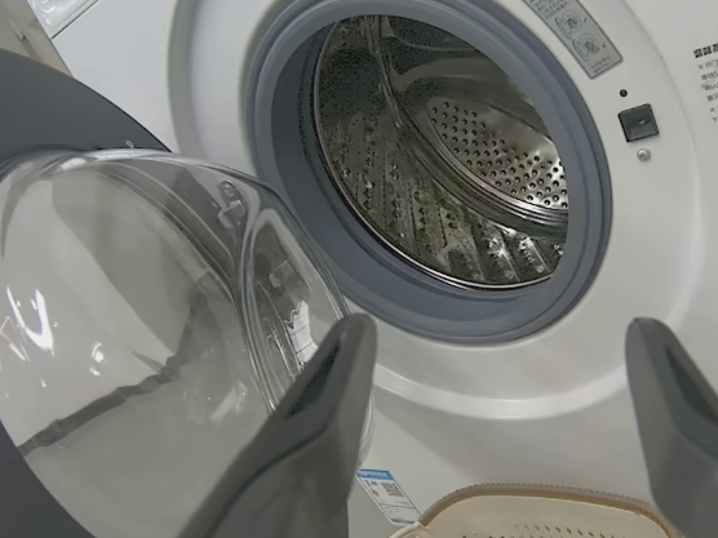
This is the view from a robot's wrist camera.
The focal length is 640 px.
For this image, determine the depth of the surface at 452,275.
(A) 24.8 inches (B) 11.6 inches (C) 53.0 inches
(A)
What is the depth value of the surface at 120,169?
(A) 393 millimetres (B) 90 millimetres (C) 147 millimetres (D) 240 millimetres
(A)
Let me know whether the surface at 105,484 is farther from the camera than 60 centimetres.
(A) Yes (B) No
(B)
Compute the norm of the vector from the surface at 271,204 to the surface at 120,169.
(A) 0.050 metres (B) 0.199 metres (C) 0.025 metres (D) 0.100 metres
(D)
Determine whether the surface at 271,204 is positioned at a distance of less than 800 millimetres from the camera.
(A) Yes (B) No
(A)
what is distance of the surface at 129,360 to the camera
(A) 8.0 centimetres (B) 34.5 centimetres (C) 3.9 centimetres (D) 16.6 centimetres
(B)
